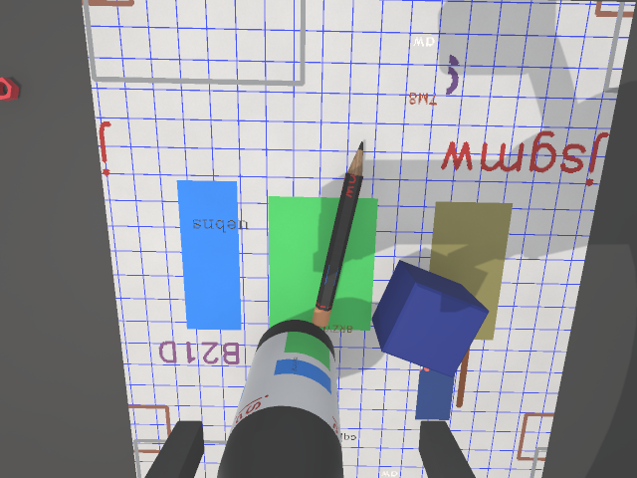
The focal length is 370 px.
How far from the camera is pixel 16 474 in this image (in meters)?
0.244

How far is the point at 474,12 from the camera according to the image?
0.586ft

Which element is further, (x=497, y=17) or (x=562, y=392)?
(x=562, y=392)

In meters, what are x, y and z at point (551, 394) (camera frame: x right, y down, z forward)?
(0.144, 0.096, 0.228)

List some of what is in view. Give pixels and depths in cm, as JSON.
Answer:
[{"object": "block", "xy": [427, 319], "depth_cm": 17.4}, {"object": "pencil", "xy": [338, 240], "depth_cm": 19.6}, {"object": "bottle", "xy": [288, 409], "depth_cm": 14.2}, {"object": "nut", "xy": [11, 90], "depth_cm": 18.4}]

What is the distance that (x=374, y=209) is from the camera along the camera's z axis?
0.201 m

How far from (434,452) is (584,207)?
0.565 ft

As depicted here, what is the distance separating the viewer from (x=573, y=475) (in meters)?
0.243

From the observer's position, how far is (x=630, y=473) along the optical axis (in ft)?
0.794

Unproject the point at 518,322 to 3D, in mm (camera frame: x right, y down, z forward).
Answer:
(117, 49, 217)

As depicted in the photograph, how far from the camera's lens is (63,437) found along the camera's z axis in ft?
0.778

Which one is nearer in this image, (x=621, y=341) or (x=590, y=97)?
(x=590, y=97)

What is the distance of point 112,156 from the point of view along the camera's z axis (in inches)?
7.69

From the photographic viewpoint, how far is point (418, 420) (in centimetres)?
23.3

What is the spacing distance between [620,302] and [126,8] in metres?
0.309

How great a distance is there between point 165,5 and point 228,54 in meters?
0.036

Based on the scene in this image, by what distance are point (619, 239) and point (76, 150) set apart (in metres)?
0.300

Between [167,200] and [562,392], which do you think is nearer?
[167,200]
